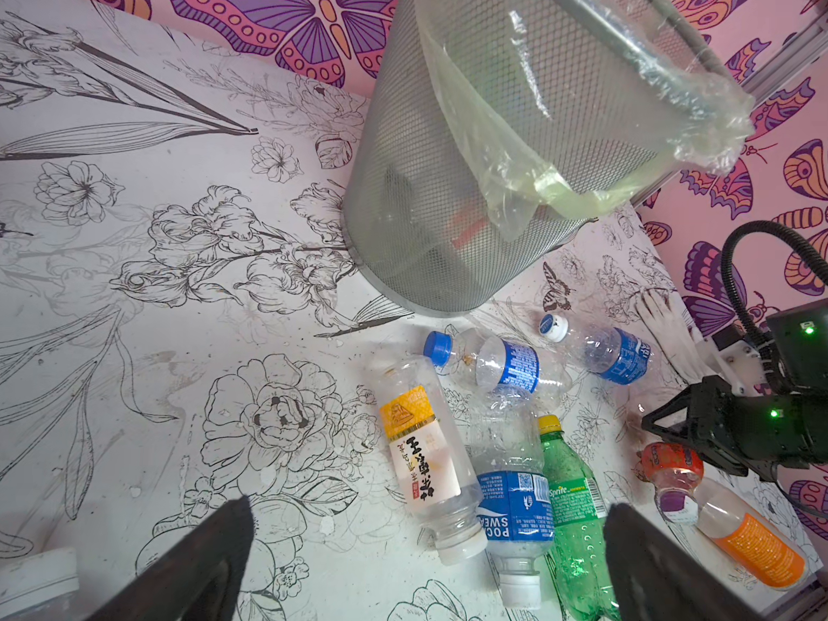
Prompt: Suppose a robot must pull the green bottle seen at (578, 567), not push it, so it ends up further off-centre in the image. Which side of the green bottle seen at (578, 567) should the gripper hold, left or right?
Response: right

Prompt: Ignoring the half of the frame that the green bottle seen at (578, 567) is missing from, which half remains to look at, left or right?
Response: right

